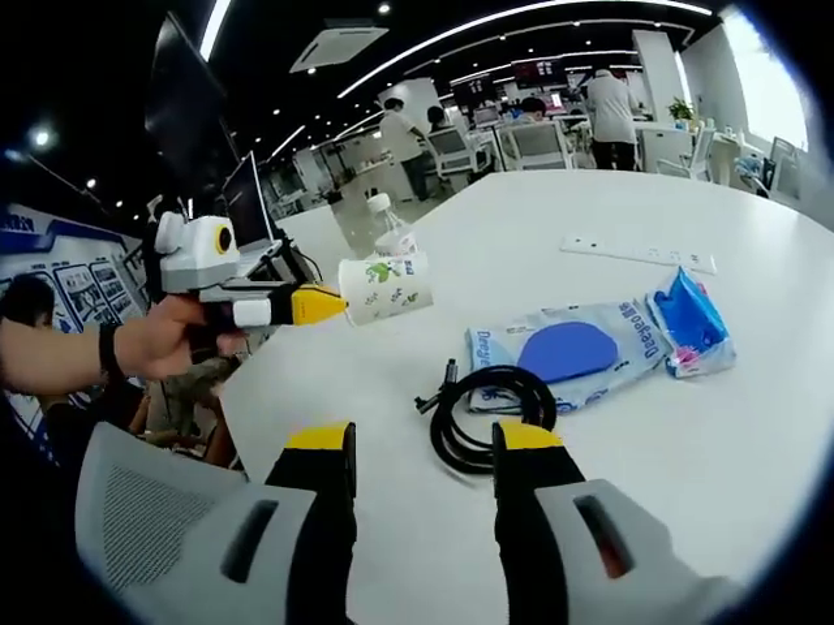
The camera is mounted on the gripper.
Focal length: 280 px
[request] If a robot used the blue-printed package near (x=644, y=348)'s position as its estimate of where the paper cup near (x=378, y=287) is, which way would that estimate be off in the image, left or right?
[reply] Right.
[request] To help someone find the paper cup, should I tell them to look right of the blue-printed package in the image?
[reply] No.
